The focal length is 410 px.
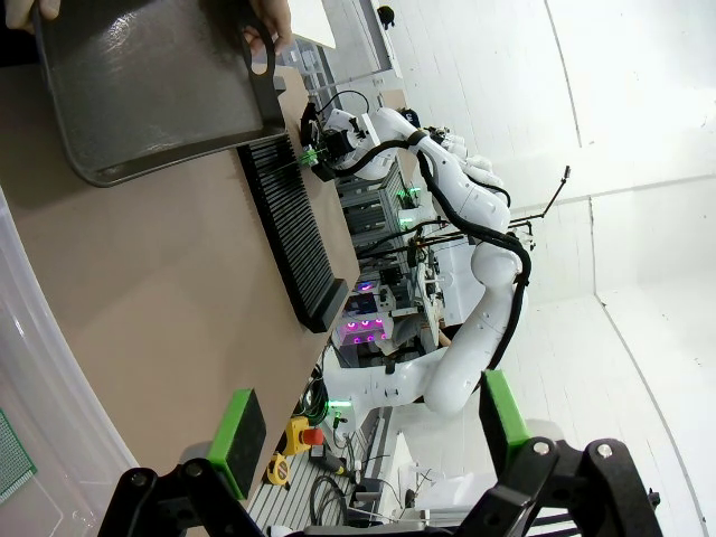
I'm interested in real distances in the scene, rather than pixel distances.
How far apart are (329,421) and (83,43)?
97.3 cm

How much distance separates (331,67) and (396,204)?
6.750ft

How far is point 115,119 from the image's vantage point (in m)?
0.309

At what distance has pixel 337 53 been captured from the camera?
370.8 cm

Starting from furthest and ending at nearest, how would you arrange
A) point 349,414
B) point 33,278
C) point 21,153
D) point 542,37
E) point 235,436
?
point 542,37
point 349,414
point 21,153
point 33,278
point 235,436

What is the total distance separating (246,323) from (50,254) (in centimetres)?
32.6

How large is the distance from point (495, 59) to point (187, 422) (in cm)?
432.5

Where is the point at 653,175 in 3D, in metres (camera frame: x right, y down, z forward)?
(3.417, -1.146, 3.705)

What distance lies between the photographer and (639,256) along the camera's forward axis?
4210 millimetres

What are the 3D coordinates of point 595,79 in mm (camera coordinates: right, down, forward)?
(2527, -2064, 3441)

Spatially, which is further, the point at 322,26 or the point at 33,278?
the point at 322,26

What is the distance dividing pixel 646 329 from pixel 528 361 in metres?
1.480

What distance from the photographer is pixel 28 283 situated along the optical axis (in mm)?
187

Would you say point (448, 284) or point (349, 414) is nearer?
point (349, 414)

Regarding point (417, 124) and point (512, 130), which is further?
point (512, 130)

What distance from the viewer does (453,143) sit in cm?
260.6

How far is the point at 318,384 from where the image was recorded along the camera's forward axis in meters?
1.028

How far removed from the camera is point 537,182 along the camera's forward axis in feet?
13.615

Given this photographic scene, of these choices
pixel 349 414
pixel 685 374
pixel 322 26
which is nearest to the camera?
pixel 349 414

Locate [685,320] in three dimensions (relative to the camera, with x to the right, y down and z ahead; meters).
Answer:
(3.777, 0.531, 3.575)

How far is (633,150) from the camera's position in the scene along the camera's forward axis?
3656 mm

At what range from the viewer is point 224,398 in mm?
498

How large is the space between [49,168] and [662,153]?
5.152 m
